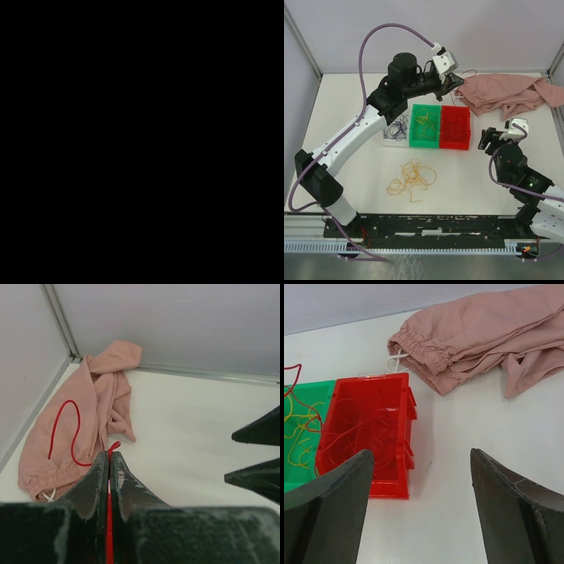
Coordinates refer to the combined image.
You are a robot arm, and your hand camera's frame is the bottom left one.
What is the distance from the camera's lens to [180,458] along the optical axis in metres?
0.553

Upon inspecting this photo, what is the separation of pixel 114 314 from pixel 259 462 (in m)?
0.509

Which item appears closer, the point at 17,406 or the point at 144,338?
the point at 17,406

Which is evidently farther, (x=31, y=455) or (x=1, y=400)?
(x=1, y=400)

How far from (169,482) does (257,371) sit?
405mm

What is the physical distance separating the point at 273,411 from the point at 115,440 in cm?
37.1

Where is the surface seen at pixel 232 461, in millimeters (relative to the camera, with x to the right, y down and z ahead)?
(187, 77, 539)

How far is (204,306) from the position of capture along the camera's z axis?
0.606 m

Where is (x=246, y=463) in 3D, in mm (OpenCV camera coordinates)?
(214, 80, 533)

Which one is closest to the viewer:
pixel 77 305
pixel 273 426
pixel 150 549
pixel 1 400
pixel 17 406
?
pixel 150 549

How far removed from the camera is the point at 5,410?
0.599 metres

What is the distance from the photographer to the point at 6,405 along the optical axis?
1.976ft

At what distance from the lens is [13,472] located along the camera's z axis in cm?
57.6

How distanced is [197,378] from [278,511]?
0.356 m

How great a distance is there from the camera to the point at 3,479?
22.43 inches

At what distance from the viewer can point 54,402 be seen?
63.8 centimetres

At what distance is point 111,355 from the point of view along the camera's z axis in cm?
70.3

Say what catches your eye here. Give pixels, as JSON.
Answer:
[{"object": "red cable", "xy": [77, 429]}]
